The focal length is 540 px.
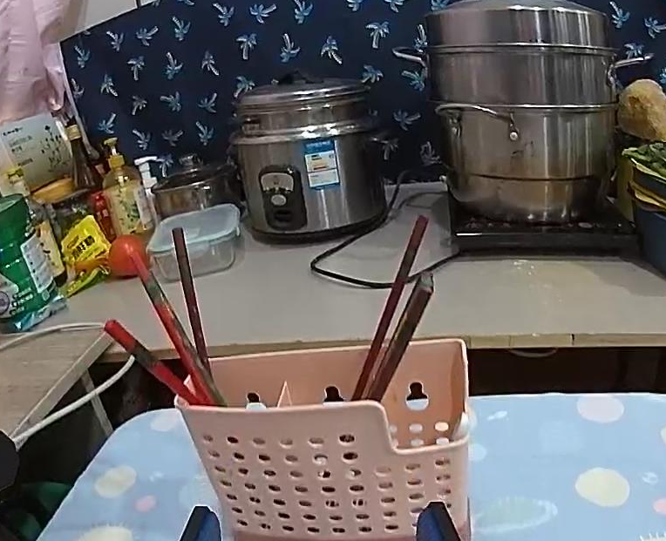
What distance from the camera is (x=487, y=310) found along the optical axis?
24.07 inches

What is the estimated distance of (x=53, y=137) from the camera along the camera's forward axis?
3.651ft

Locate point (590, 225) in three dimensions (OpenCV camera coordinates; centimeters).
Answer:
(36.7, -7.9, 71.6)

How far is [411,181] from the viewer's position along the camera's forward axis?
1160 millimetres

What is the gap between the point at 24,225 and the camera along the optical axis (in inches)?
29.78

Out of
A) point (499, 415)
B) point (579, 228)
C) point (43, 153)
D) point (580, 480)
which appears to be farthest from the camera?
point (43, 153)

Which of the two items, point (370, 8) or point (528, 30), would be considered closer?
point (528, 30)

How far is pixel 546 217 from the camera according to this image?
0.726 meters

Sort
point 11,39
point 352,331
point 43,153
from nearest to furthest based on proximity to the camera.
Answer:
point 352,331 < point 11,39 < point 43,153

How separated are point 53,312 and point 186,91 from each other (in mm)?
574

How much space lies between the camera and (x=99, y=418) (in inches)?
27.02

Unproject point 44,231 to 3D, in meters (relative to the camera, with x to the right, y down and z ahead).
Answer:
(-0.529, -0.095, 0.903)

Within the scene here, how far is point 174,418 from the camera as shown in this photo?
0.567m

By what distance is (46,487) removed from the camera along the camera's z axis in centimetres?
65.8

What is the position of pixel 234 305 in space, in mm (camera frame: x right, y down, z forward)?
(-132, 45, 721)

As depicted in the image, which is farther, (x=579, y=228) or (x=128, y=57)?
(x=128, y=57)

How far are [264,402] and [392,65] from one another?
32.87 inches

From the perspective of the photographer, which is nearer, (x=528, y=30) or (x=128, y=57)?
(x=528, y=30)

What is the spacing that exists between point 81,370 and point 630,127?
877 mm

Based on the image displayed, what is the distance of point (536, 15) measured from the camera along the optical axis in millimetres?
602

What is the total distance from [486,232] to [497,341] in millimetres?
222

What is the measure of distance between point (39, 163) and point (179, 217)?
0.402 m

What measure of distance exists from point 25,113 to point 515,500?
1.202 metres
